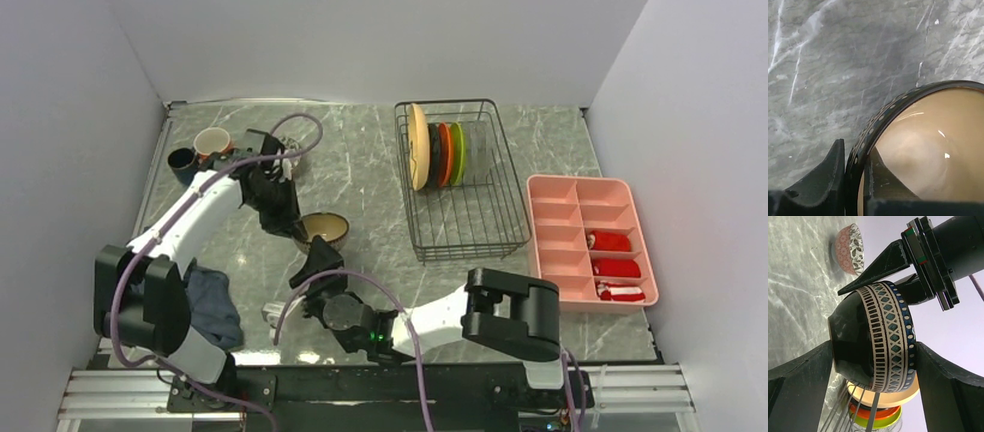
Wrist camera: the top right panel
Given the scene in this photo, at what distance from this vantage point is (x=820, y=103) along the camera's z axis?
0.837 feet

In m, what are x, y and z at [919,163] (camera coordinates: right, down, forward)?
(0.030, 0.039, 0.178)

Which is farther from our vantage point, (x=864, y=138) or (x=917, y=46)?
(x=917, y=46)

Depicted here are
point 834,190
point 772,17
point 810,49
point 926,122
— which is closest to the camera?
point 834,190

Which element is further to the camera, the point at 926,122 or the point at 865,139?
the point at 926,122

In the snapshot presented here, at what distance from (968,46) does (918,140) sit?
0.542 ft

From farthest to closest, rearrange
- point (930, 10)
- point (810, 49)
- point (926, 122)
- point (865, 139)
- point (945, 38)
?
point (945, 38), point (930, 10), point (810, 49), point (926, 122), point (865, 139)

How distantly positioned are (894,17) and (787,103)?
0.128m

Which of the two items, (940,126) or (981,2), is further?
(981,2)

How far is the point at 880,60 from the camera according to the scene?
0.839ft

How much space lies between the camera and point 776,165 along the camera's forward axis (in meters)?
0.277

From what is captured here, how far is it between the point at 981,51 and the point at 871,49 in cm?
14.3

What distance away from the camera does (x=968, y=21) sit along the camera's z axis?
0.896 feet

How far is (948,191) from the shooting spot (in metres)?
0.176

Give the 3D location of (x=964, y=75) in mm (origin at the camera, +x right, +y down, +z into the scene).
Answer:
(108, -40, 317)

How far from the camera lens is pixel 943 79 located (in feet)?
1.006

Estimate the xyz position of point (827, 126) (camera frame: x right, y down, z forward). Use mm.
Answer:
(-53, 20, 275)

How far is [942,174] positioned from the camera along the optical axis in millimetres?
178

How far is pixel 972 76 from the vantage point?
0.325m

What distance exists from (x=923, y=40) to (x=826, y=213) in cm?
22.7

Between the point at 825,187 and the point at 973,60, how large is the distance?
0.276m

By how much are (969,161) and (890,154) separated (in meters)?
0.054

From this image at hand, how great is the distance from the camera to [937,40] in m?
0.270
